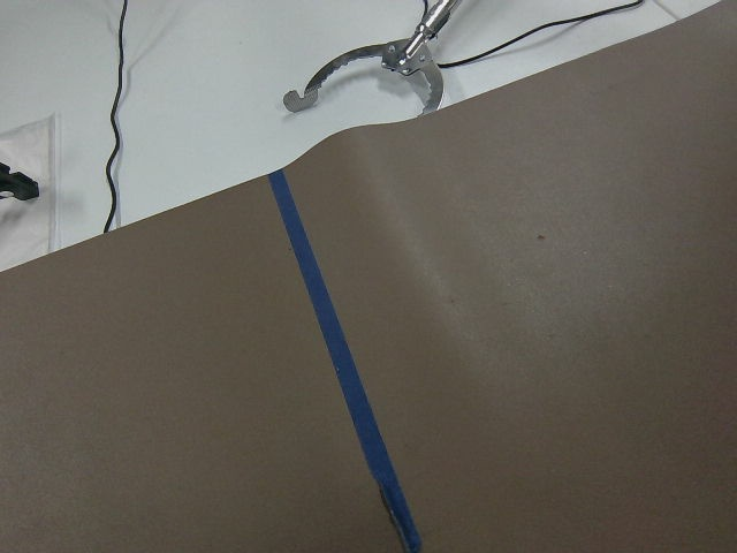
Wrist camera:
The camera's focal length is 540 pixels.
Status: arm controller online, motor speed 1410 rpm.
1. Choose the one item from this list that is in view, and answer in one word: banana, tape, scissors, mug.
Tape
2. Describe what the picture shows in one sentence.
A brown sheet with a strip of blue tape across it covers part of a white surface, where a curved metal tool, black cables and a clear plastic bag with a black item can be seen.
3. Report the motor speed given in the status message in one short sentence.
The motor speed is 1410 rpm.
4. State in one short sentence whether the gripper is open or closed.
The gripper's state can't be told, because no gripper fingers are clearly visible in the picture.
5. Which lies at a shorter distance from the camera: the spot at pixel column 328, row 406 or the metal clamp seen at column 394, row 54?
The spot at pixel column 328, row 406.
